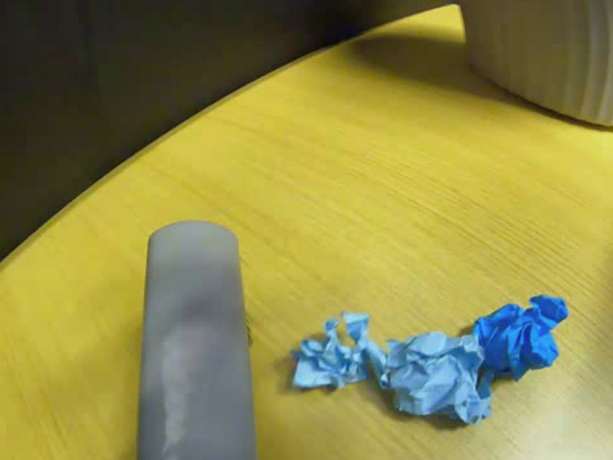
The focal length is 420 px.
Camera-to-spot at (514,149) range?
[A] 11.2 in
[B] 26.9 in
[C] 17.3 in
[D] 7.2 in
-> A
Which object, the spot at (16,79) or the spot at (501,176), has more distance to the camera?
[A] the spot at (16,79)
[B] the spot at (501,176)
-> B
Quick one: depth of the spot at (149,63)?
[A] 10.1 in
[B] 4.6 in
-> A
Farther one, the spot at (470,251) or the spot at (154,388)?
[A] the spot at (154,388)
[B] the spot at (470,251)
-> B
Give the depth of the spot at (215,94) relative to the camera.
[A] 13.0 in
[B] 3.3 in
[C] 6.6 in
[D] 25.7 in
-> A
